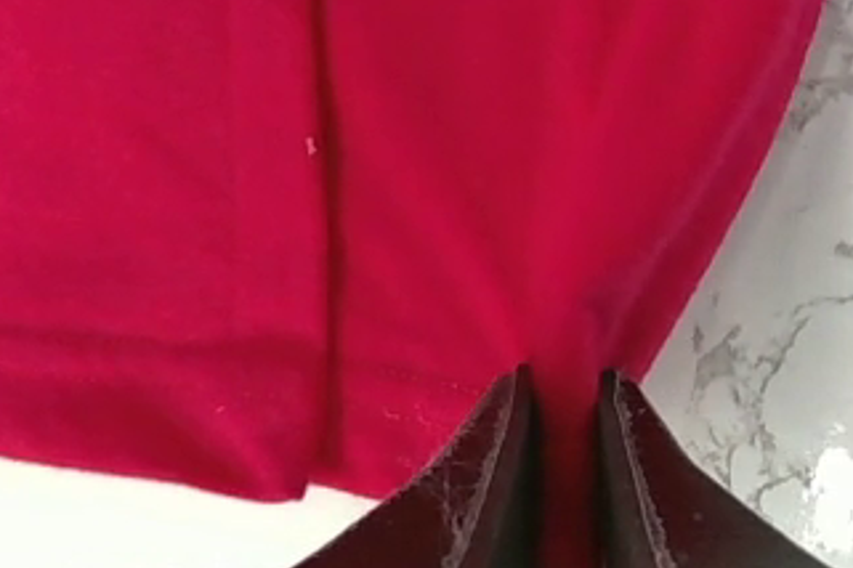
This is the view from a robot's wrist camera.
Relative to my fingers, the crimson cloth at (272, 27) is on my left.
